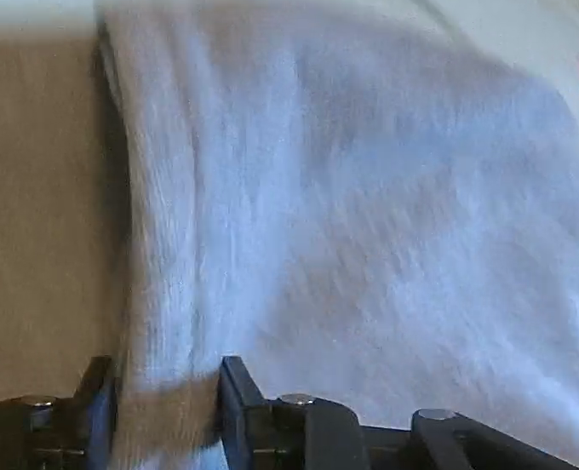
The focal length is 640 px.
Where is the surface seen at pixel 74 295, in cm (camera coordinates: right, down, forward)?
(-6.4, 1.8, 18.3)

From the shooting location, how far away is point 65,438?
9.1 centimetres

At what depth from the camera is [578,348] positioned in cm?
24.8

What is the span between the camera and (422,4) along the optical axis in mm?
432

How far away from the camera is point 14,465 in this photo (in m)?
0.07

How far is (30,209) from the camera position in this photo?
188 millimetres

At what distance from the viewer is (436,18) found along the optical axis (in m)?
0.43

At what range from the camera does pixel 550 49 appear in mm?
503

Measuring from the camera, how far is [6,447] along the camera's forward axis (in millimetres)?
79

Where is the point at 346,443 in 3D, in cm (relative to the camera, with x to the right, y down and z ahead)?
(0.9, 3.0, 9.0)

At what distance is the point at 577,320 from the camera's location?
0.26 metres
